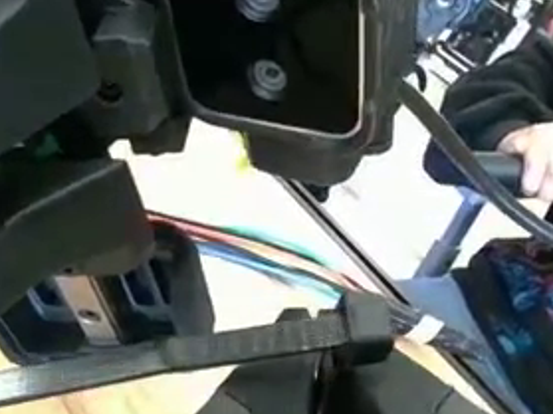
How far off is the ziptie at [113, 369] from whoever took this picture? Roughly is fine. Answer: about 9 centimeters
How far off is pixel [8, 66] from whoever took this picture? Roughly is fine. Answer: about 10 centimeters
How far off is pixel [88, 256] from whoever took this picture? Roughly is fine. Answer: about 13 centimeters
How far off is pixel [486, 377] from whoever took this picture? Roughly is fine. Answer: about 33 centimeters
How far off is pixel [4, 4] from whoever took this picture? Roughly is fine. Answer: about 10 centimeters
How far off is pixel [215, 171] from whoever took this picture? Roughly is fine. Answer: about 37 centimeters
